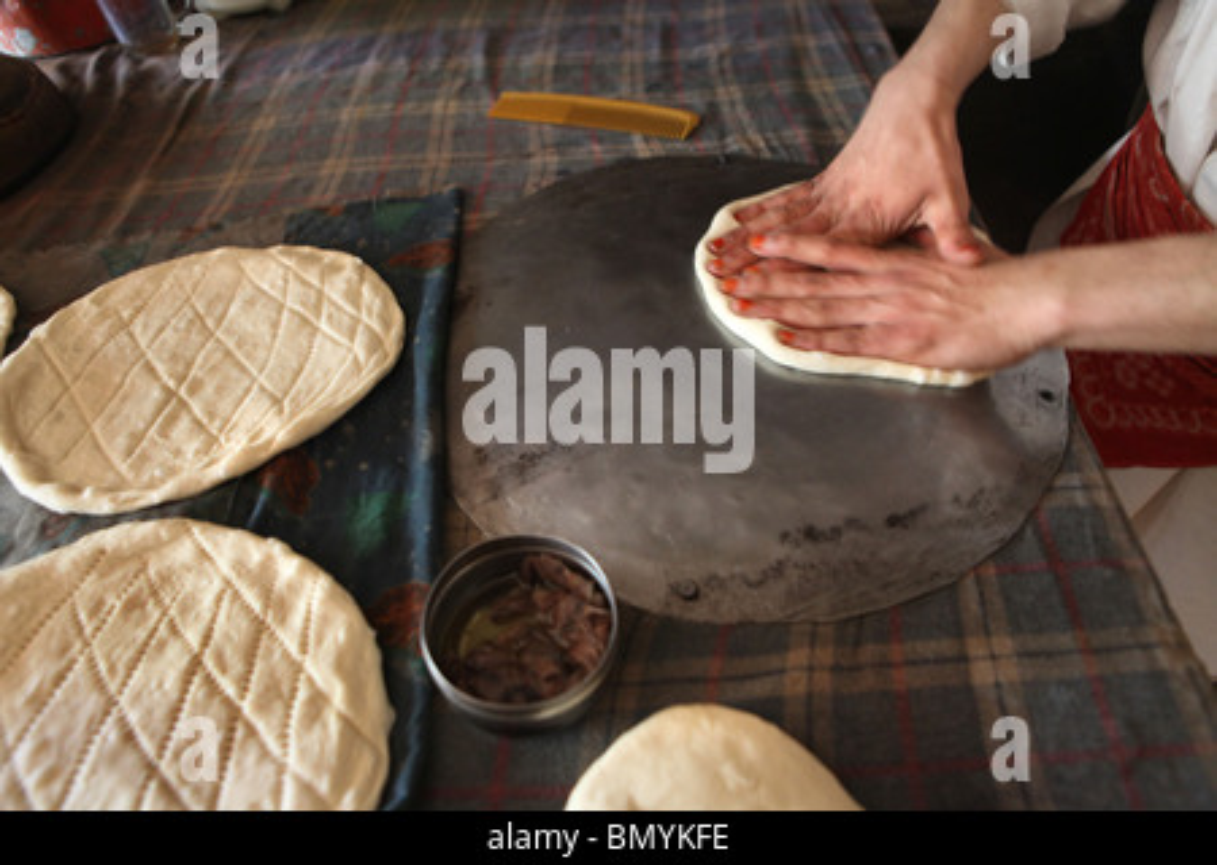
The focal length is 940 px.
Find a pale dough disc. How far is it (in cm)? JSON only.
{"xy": [769, 328], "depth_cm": 60.0}
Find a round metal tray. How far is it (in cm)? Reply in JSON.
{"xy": [815, 433], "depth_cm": 56.2}
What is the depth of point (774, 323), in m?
0.603
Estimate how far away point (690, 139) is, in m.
0.796
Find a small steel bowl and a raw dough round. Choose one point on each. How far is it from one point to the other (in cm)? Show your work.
Small steel bowl: pixel (477, 593), depth ≈ 48.8 cm
Raw dough round: pixel (707, 769), depth ≈ 42.1 cm
Difference across the image ≈ 13.1 cm
Depth difference = 48.8 − 42.1 = 6.7 cm
Total distance = √(difference across the image² + depth difference²) = √(13.1² + 6.7²) = 14.7 cm
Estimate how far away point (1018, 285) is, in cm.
55.0
